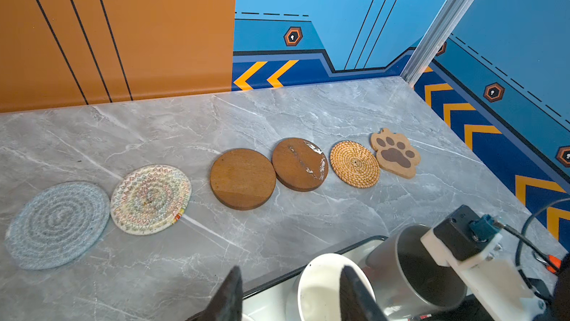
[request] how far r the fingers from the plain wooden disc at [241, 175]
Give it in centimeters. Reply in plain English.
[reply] The straight-line distance between the gripper tips and the plain wooden disc at [241, 175] is 32 cm.
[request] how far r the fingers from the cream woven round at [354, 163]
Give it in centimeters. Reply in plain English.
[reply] The straight-line distance between the gripper tips and the cream woven round at [354, 163] is 42 cm.
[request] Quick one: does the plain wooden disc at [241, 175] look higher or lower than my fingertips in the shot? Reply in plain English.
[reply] In the shot, the plain wooden disc at [241, 175] appears higher than the fingertips.
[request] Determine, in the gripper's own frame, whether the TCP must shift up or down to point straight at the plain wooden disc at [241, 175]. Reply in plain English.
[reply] In the gripper frame, the vertical direction toward the plain wooden disc at [241, 175] is down.
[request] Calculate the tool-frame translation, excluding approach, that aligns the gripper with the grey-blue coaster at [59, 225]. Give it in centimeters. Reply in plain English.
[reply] The in-plane displacement from the gripper axis to the grey-blue coaster at [59, 225] amounts to 30 cm to the left and 14 cm down.
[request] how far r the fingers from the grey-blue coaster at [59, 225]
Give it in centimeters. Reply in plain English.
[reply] The straight-line distance between the gripper tips and the grey-blue coaster at [59, 225] is 37 cm.
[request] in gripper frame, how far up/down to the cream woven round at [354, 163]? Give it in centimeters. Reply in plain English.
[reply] In the gripper frame, the vertical correction needed to align with the cream woven round at [354, 163] is 17 cm down.
